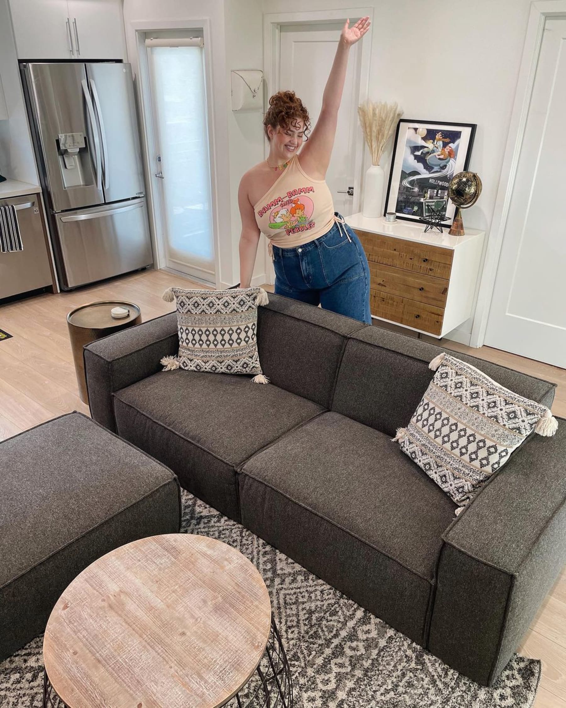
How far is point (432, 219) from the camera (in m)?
3.742
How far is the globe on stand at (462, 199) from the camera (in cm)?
352.7
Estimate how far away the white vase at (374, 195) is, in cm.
394.3
